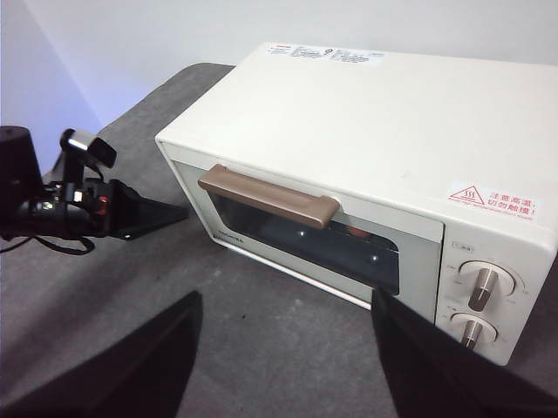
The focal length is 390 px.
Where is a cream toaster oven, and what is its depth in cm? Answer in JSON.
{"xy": [355, 170], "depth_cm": 31.0}
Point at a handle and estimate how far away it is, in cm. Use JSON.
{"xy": [312, 211], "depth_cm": 30.9}
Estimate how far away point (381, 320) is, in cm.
10.9
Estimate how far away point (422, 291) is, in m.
0.341
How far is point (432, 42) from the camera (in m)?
0.623
